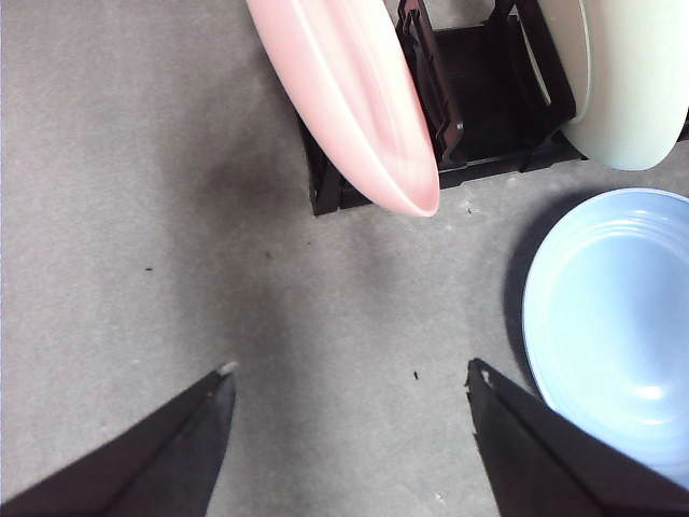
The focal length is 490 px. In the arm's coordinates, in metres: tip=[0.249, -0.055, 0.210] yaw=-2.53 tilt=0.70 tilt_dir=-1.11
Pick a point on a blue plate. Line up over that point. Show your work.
Blue plate: at (614, 312)
Spot straight below the gripper: (315, 407)
Offset right in the image ≈ 0.208 m
Offset up in the image ≈ 0.064 m
Image right, in the arm's axes = (cos(yaw), sin(yaw)) = (cos(-2.53), sin(-2.53)) = (-0.819, -0.574)
Image up, in the arm's axes = (-sin(yaw), cos(yaw)) = (0.574, -0.819)
Move = offset right × image right + offset up × image up = 0.208 × (-0.819, -0.574) + 0.064 × (0.574, -0.819) = (-0.134, -0.172) m
New position = tip + move = (0.249, -0.055) + (-0.134, -0.172) = (0.115, -0.227) m
Length of the move = √((-0.134)² + (-0.172)²) = 0.218 m
Already lined up (within 0.02 m)? 0.218 ≥ 0.02, so no
